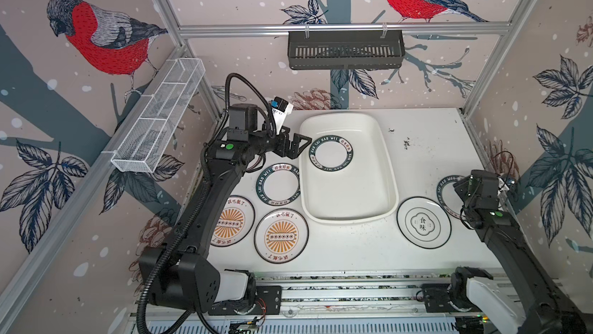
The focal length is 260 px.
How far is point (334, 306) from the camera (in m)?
0.738
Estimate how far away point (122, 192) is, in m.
0.722
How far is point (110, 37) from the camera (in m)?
0.694
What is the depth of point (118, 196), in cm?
70.8
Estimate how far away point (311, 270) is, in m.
0.815
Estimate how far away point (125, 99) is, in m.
0.740
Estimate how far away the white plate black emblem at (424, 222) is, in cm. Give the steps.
Edges: (418, 247), (430, 197)
Actual size ≈ 18.0 cm
Size in the image = √((430 − 418)² + (247 − 197)²) = 51 px
Distance from the camera = focal length × actual size ÷ size in the image = 260 × 18.0 ÷ 51 = 91.8 cm
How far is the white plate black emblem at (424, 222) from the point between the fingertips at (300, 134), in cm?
51.7
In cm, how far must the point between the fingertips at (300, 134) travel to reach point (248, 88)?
20.2
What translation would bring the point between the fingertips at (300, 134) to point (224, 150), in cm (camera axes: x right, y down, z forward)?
-13.3, 3.3, -22.8
